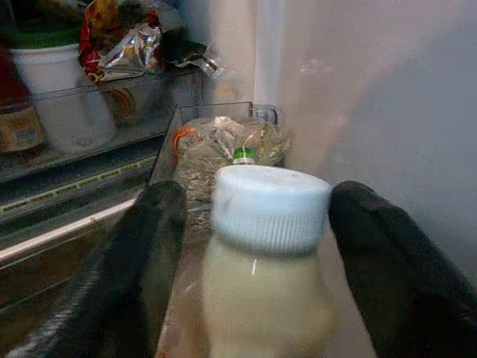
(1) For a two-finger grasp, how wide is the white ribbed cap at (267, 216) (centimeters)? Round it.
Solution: 3
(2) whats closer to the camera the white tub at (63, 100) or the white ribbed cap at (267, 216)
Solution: white ribbed cap
